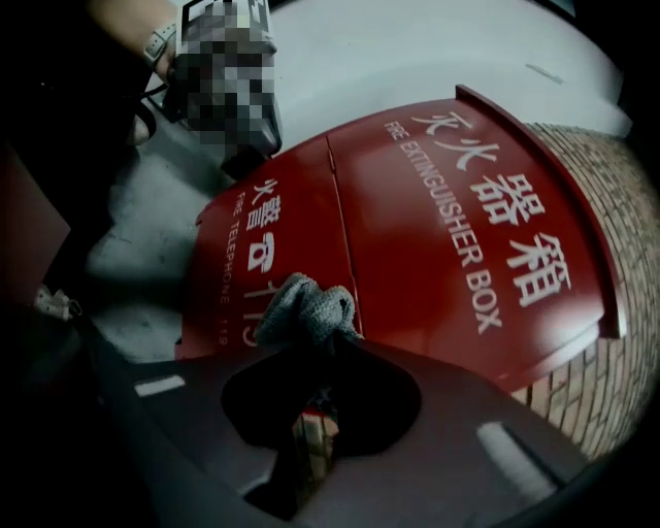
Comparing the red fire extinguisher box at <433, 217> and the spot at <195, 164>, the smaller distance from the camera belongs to the red fire extinguisher box at <433, 217>.
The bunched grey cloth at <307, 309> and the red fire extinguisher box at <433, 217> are 4.5 inches apart.
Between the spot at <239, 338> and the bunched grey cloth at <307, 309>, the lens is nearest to the bunched grey cloth at <307, 309>.
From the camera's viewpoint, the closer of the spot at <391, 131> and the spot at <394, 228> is the spot at <394, 228>.
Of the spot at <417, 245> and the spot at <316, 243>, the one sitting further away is the spot at <316, 243>.
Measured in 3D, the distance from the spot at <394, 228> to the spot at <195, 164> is 20.4 inches.
